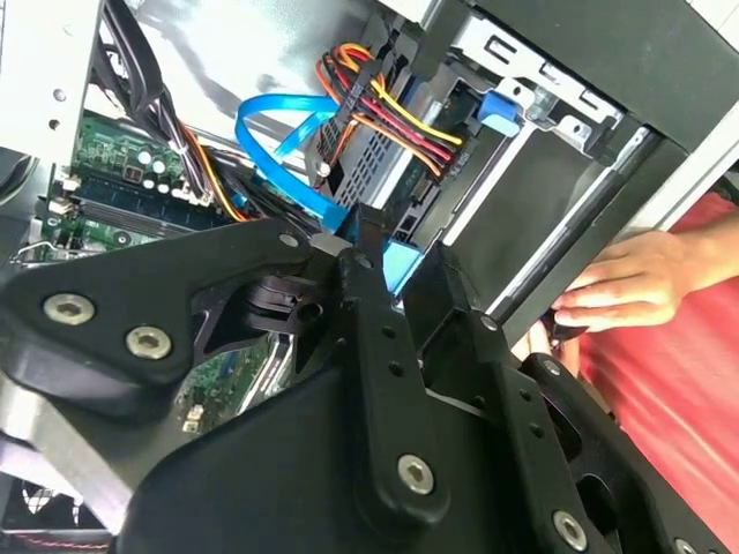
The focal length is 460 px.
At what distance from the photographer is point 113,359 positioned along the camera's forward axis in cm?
6.1

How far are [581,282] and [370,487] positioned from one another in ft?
1.447

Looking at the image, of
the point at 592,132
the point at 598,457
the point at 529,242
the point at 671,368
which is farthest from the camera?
the point at 671,368

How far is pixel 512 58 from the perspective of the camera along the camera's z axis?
156 millimetres

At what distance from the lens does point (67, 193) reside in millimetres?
282

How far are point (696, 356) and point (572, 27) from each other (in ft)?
2.055

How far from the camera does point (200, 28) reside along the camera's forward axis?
27.5 cm

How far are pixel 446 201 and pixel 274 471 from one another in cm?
16.3

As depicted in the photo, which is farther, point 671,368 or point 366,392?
point 671,368

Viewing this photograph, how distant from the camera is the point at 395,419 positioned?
69mm

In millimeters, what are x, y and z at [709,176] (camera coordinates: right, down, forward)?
(337, -97, 445)

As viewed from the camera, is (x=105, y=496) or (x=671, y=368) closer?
(x=105, y=496)

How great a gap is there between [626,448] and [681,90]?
5.81 inches

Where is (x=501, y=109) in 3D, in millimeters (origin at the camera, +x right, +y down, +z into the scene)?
(53, -65, 180)

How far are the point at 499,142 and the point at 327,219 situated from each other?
84 mm

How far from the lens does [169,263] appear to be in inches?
3.27

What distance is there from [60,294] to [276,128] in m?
0.276

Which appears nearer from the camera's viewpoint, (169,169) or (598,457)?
(598,457)

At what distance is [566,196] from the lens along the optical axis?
215 millimetres

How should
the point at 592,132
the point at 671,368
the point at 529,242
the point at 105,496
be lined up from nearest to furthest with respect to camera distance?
the point at 105,496
the point at 592,132
the point at 529,242
the point at 671,368

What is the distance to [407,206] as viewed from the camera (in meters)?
0.204

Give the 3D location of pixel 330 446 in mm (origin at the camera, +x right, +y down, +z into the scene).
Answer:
(-6, 26, 69)

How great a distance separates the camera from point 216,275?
86mm
